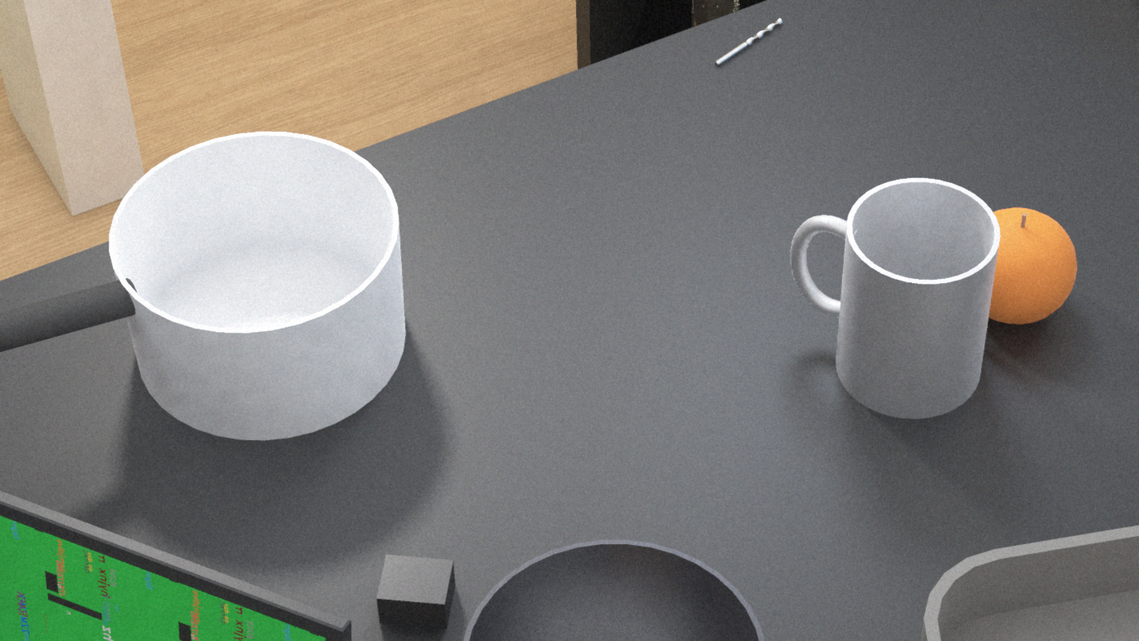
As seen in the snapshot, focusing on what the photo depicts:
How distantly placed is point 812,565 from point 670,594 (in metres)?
0.094

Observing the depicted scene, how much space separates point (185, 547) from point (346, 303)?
166 mm

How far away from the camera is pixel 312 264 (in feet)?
5.172

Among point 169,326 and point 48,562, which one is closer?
point 48,562

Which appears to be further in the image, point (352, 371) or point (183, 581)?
point (352, 371)

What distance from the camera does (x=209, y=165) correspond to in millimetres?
1532

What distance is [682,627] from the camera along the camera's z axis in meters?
1.358

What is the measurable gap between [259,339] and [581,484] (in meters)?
0.204

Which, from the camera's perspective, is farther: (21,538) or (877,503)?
(877,503)

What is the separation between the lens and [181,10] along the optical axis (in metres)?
3.262

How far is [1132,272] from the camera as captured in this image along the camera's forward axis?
5.123 feet

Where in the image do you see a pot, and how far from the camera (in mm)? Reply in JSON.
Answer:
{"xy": [249, 269], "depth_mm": 1575}

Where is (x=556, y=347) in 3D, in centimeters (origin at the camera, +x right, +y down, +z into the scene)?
(-0.8, 1.7, 152.7)

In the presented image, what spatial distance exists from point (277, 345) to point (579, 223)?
0.859ft

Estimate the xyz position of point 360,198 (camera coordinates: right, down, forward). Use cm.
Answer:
(-12.8, -7.5, 153.1)

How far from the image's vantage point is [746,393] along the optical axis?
1.498 m

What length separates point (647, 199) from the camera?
1.617 metres

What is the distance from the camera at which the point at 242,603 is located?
1.163 meters
